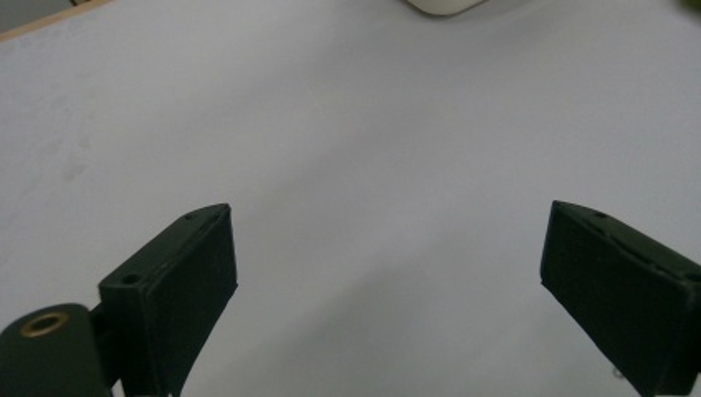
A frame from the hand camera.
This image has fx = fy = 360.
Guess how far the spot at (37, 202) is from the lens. about 18.8cm
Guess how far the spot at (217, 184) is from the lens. about 18.3cm
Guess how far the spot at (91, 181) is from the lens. about 19.3cm
